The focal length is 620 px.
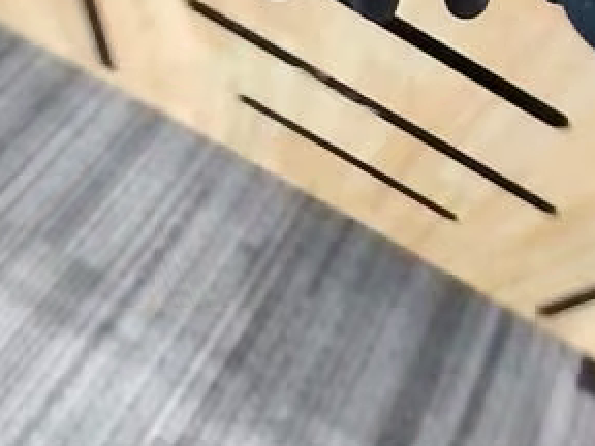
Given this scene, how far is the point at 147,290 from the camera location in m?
0.675

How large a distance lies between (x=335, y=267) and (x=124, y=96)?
299 millimetres

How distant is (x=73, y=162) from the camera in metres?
0.704

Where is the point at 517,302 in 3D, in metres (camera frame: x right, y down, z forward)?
(0.244, 0.091, 0.673)

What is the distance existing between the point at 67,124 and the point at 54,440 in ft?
1.007

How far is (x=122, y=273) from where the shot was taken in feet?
2.223

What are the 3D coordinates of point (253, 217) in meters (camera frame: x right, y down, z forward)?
(-0.046, -0.007, 0.708)

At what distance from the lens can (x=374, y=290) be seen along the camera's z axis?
70.2 centimetres

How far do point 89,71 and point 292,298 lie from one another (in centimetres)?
32.9

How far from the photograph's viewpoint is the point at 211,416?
647 mm

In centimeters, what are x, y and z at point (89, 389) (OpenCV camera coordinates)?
(-18.1, 14.8, 64.2)

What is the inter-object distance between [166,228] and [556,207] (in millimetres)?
407

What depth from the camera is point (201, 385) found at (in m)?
0.654

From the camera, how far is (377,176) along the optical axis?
1.941 ft

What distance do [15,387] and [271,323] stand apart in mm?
225

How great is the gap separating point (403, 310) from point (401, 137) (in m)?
0.265

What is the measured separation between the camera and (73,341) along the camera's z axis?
65.3 cm

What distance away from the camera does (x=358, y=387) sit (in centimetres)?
67.3
